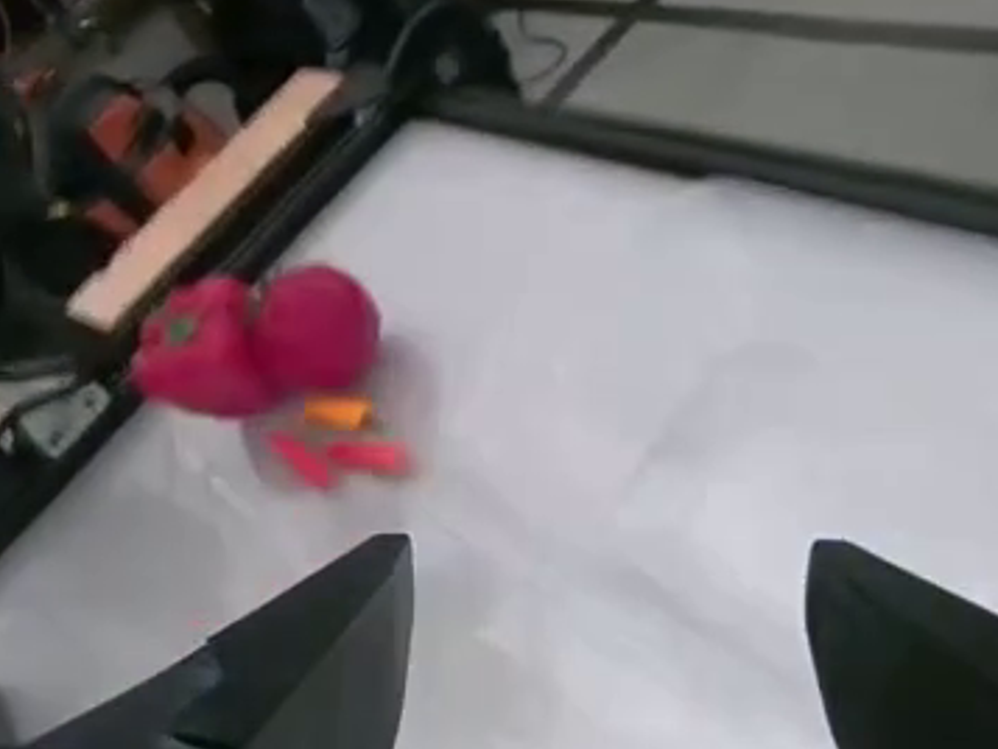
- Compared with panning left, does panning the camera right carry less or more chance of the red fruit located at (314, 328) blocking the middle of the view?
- less
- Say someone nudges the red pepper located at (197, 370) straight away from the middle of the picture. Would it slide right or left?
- left
